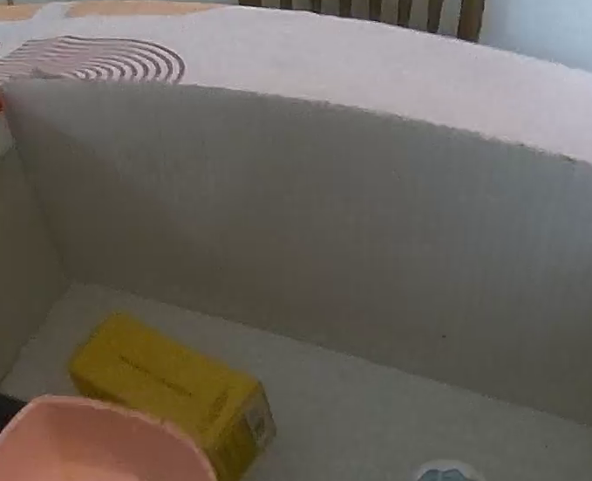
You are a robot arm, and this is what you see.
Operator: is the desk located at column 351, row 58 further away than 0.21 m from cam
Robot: yes
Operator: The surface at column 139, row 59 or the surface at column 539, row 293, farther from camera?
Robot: the surface at column 139, row 59
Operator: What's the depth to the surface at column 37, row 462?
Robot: 0.175 m
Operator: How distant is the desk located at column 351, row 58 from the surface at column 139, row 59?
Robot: 0.148 m
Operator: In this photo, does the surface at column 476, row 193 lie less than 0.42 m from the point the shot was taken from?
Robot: yes
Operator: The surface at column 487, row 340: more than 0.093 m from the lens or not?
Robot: yes
